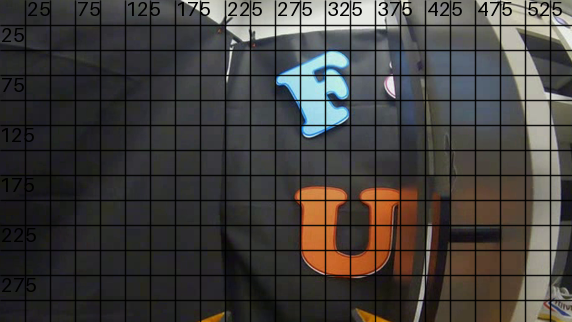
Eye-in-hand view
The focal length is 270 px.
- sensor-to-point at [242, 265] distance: 74.0 cm.
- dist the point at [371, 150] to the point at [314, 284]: 48.9 cm.
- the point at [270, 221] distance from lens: 76.0 cm.
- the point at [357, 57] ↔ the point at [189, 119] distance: 62.3 cm.
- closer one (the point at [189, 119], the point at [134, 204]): The point at [134, 204].
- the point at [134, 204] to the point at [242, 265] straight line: 38.1 cm.
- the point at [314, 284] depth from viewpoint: 69.8 cm.
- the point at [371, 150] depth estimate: 80.0 cm.
